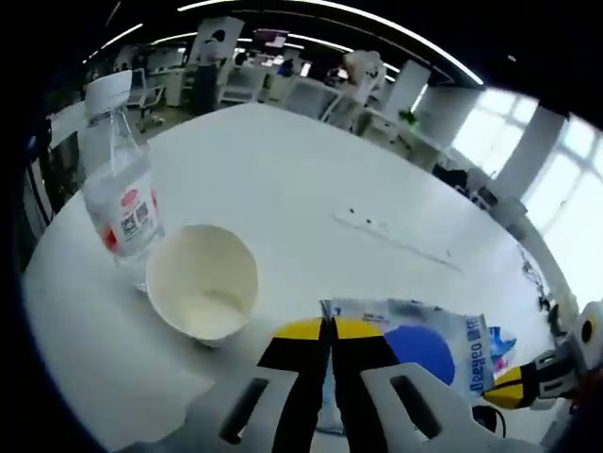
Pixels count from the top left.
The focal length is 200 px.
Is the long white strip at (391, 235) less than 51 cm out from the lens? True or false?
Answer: True
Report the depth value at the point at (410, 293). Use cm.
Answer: Estimated at 24.4 cm.
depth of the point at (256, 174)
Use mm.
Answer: Looks like 314 mm.
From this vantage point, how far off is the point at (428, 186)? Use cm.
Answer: The point at (428, 186) sits about 63.5 cm away.
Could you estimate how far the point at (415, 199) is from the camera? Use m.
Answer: Its depth is about 0.487 m.
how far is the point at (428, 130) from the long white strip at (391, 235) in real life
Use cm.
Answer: They're about 526.4 cm apart.
